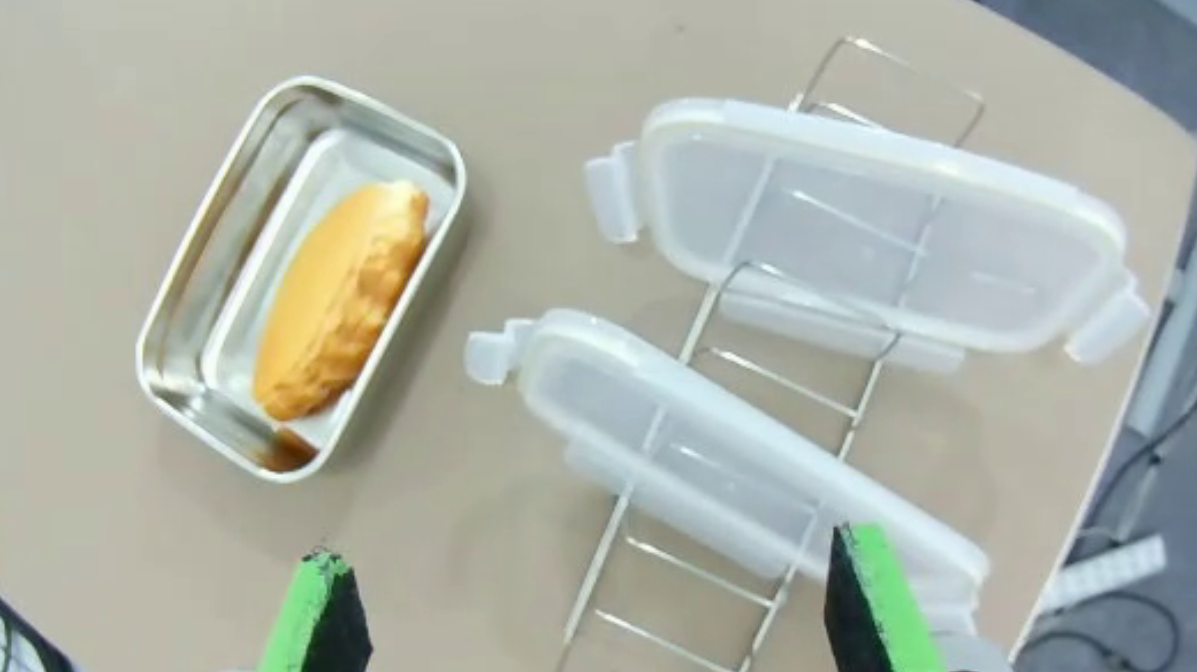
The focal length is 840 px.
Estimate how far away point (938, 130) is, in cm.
42.5
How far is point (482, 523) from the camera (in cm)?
42.3
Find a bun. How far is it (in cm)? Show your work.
Pixel: (344, 298)
Opposite edges: (271, 417), (400, 180)
Apparent size = √((400 - 271)² + (417 - 180)²) = 270 px
Actual size ≈ 14.1 cm
Depth = focal length × actual size / apparent size = 840 × 14.1 / 270 = 43.9 cm
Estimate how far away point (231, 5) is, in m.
0.505
